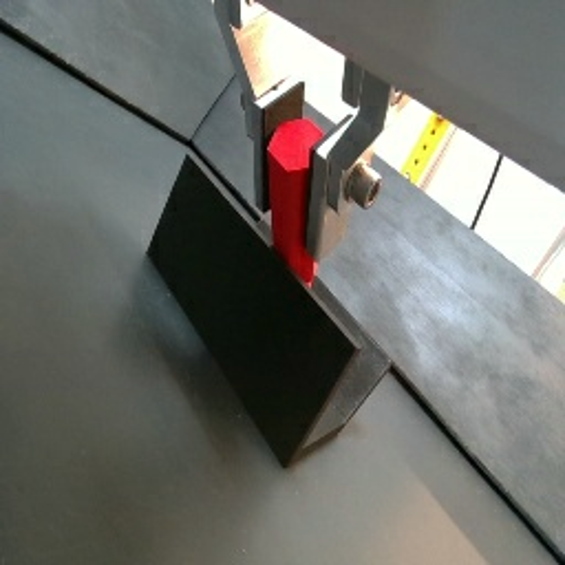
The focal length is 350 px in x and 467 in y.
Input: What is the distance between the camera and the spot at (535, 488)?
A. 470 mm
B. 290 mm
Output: B
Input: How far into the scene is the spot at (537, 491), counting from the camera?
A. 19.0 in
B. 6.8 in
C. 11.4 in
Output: C
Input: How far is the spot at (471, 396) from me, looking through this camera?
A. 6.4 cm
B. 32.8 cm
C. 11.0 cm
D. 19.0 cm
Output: B
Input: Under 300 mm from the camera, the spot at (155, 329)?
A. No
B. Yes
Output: B
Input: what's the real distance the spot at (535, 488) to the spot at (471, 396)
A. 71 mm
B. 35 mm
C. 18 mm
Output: A
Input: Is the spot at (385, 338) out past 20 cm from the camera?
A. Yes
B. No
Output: A
